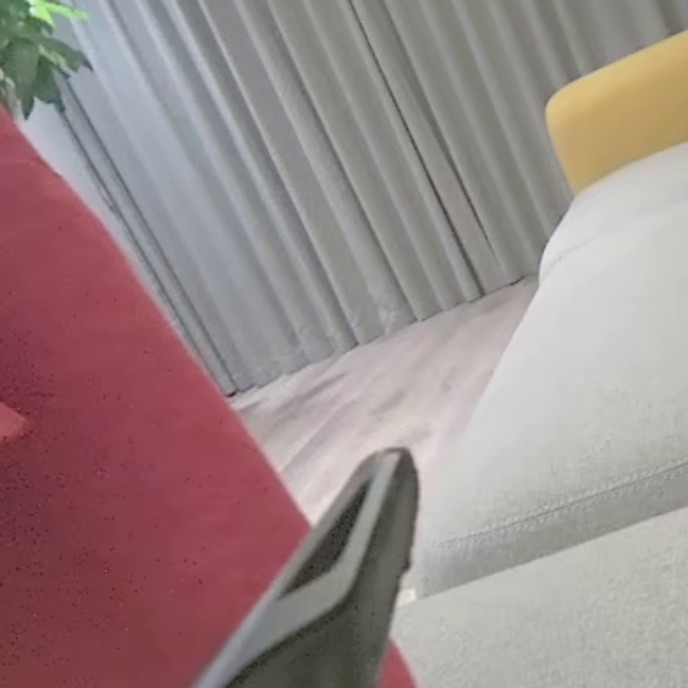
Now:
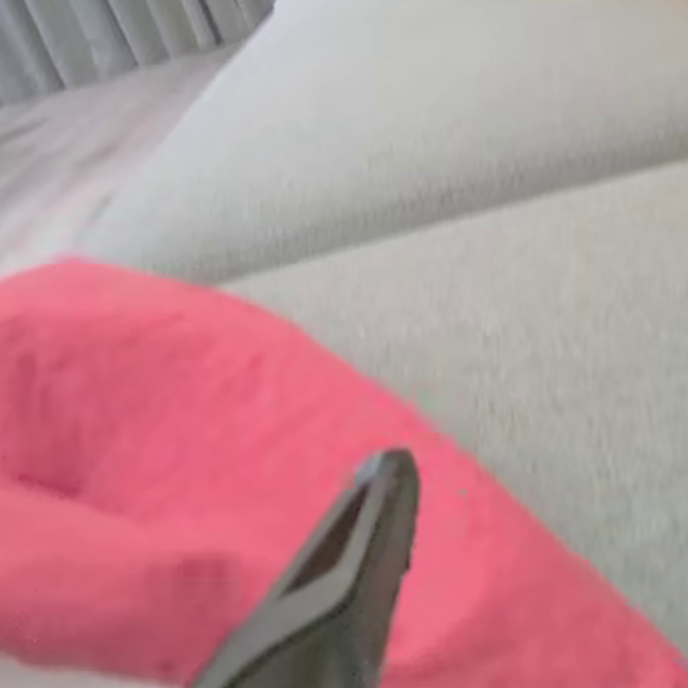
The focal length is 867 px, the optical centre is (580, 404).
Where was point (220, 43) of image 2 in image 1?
[484, 294]
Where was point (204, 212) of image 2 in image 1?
[536, 472]
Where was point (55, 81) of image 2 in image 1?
[350, 340]
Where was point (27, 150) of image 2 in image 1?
[332, 400]
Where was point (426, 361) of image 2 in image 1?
out of view
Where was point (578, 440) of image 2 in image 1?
out of view
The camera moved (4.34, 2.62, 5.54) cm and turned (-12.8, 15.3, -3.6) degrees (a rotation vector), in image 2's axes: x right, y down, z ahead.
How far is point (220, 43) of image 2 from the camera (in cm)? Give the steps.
In image 1: (484, 294)
Lens distortion: small
Corrected for the turn = (484, 294) rotated by (12.8, -15.3, 3.6) degrees = (237, 57)
Shift in x = 237 − 220 = 17 px
Pixels from centre = 237 − 580 = -343 px
Depth = (focal length × move right − pixels from centre × move ahead) ÷ shift = (867 × 4.34 − (-343) × 5.54) ÷ 17 = (3762.78 − (-1900.22)) ÷ 17 = 5663 ÷ 17 = 333.1 cm
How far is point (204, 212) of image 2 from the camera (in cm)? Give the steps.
In image 1: (536, 472)
Lens distortion: small
Corrected for the turn = (536, 472) rotated by (12.8, -15.3, 3.6) degrees = (294, 264)
Shift in x = 294 − 204 = 90 px
Pixels from centre = 294 − 580 = -286 px
Depth = (focal length × move right − pixels from centre × move ahead) ÷ shift = (867 × 4.34 − (-286) × 5.54) ÷ 90 = (3762.78 − (-1584.44)) ÷ 90 = 5347.22 ÷ 90 = 59.4 cm
